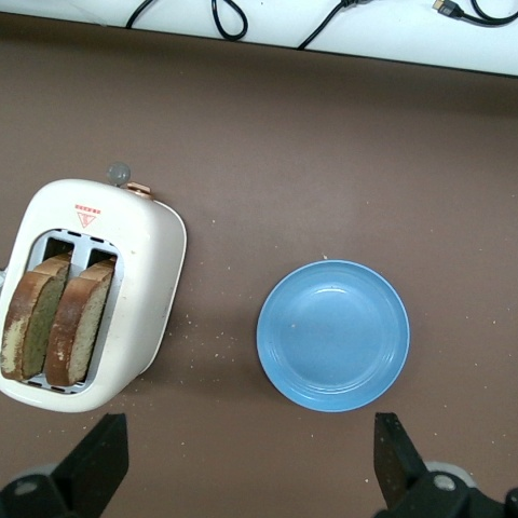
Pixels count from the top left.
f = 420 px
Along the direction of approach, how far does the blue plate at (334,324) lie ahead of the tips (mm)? 388 millimetres
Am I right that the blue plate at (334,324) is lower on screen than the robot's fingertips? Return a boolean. false
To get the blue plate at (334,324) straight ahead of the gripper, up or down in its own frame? down
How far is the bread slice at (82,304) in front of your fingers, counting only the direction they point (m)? 0.177 metres
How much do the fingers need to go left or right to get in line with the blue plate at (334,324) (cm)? 8.2 centimetres to the right
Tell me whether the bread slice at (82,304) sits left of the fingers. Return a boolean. true
